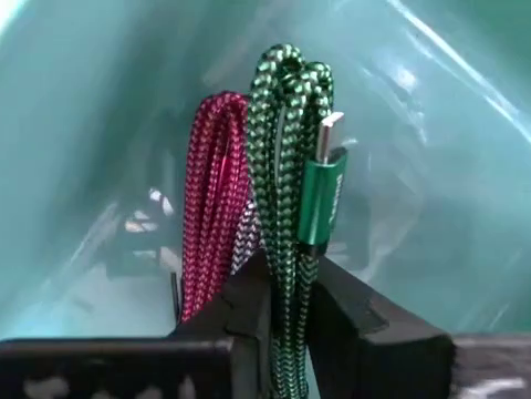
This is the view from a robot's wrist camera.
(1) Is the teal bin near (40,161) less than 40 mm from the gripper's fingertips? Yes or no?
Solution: No
